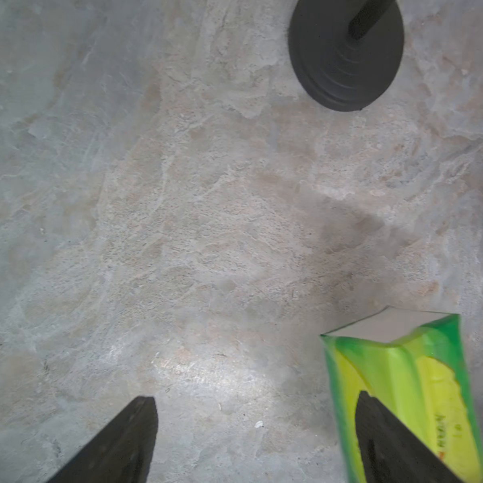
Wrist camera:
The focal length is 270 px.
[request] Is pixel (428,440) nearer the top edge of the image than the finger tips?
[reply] No.
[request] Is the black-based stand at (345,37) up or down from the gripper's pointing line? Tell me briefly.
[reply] Go up.
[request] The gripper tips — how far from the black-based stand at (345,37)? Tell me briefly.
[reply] I'd put it at 285 millimeters.
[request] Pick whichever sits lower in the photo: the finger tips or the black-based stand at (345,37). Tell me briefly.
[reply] In the photo, the finger tips appear lower than the black-based stand at (345,37).
